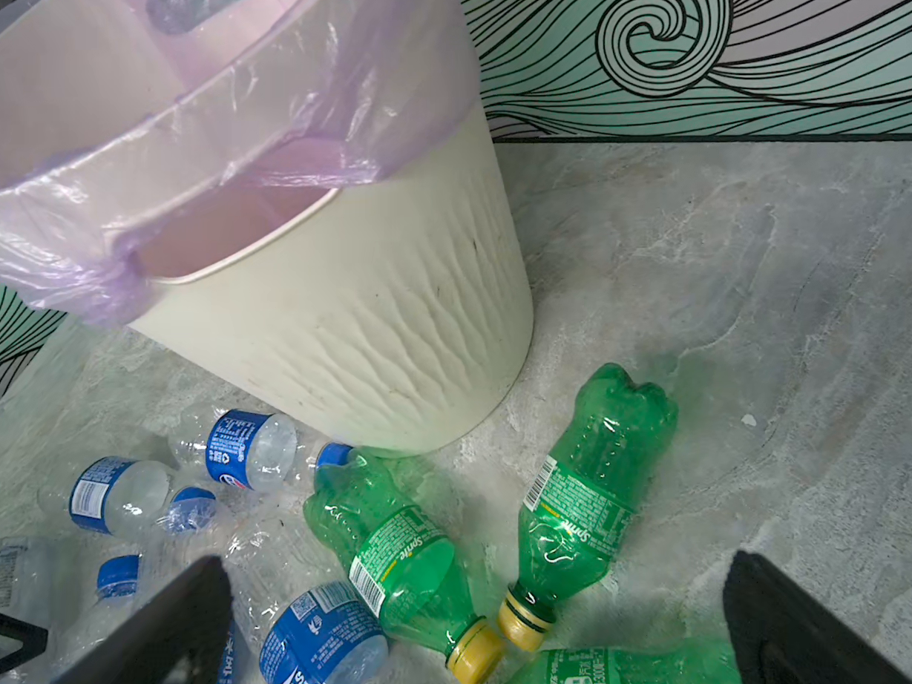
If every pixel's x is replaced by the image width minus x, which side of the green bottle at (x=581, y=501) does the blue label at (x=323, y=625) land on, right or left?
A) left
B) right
B
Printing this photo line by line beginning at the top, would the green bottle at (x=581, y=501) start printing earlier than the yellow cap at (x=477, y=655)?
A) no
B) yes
B
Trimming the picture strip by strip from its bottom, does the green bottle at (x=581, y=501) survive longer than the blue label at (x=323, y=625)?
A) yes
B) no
A
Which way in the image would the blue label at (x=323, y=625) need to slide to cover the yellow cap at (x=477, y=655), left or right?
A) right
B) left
A
